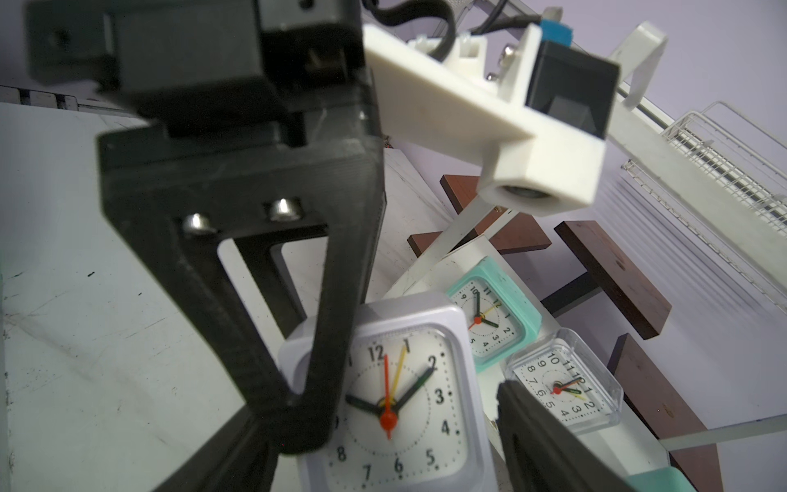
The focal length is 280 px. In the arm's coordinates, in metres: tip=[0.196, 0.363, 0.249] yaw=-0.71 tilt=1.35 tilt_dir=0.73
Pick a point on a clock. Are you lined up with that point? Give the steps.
Clock: at (501, 316)
Where the gripper would land if it went straight down: (390, 397)
Gap right in the image ~ 0.105 m
Gap up in the image ~ 0.080 m
Image right, in the arm's axes = (cos(yaw), sin(yaw)) = (cos(-0.71), sin(-0.71)) = (0.758, -0.652)
Image up, in the arm's axes = (-sin(yaw), cos(yaw)) = (0.652, 0.758)
Move = gap right * image right + gap up * image up = 0.105 * (0.758, -0.652) + 0.080 * (0.652, 0.758) = (0.132, -0.008) m
Target = tip + move = (0.196, 0.363) + (0.132, -0.008) = (0.328, 0.355) m
Distance to move = sqrt(0.132**2 + (-0.008)**2) = 0.132 m
Lined up (within 0.02 m)? 0.132 >= 0.02, so no
